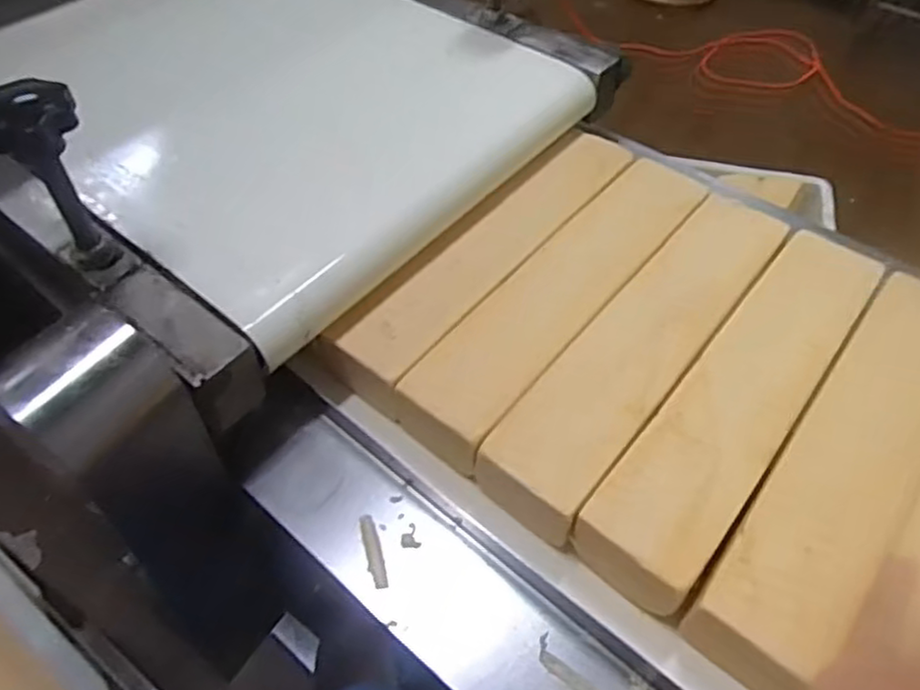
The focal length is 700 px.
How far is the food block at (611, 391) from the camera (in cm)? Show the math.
Edge pixels: (734, 201), (509, 513)
Real size ≈ 30.6 cm
Apparent size = √((734 − 509)² + (513 − 201)²) = 385 px
Distance = focal length × real size / apparent size = 700 × 30.6 / 385 = 55.6 cm
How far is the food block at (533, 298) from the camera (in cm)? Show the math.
Edge pixels: (661, 165), (423, 446)
Real size ≈ 31.1 cm
Apparent size = √((661 − 423)² + (446 − 165)²) = 368 px
Distance = focal length × real size / apparent size = 700 × 31.1 / 368 = 59.2 cm
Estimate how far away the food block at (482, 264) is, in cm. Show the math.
Edge pixels: (589, 134), (343, 384)
Real size ≈ 31.3 cm
Apparent size = √((589 − 343)² + (384 − 134)²) = 351 px
Distance = focal length × real size / apparent size = 700 × 31.3 / 351 = 62.4 cm
